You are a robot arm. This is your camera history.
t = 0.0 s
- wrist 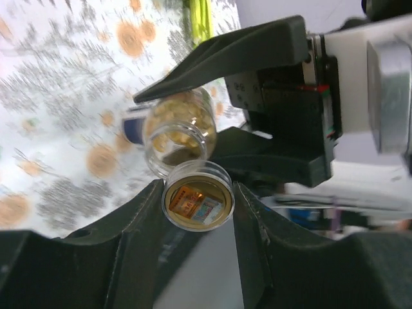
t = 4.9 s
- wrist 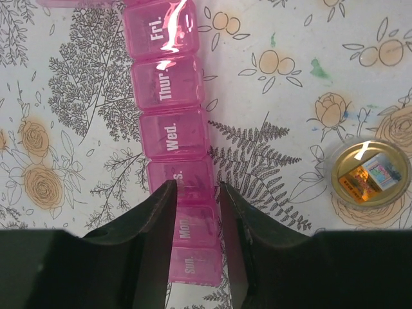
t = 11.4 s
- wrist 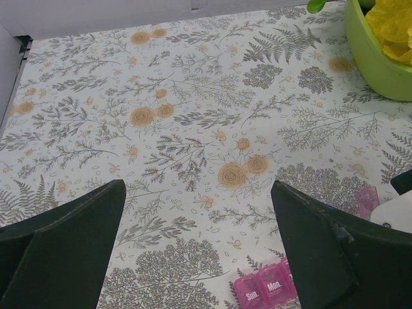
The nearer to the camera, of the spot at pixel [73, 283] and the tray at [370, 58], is the spot at pixel [73, 283].
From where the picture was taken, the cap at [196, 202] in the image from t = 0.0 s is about 13.3 cm away.
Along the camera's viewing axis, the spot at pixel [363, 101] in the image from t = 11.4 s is 40.4 cm out.
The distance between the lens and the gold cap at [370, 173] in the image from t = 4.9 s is 13.1 cm.
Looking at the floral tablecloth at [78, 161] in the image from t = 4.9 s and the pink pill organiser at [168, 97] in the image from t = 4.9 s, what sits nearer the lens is the pink pill organiser.
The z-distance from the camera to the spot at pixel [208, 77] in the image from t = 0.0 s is 15.9 cm.
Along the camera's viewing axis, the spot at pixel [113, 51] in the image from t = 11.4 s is 50.4 cm out.
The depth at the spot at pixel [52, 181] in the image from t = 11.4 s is 38.0 cm.
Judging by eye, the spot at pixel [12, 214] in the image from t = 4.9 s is 22.4 cm from the camera.
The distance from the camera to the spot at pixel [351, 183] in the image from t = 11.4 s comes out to 34.4 cm.
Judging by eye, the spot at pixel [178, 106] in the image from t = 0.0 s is 15.9 cm from the camera.
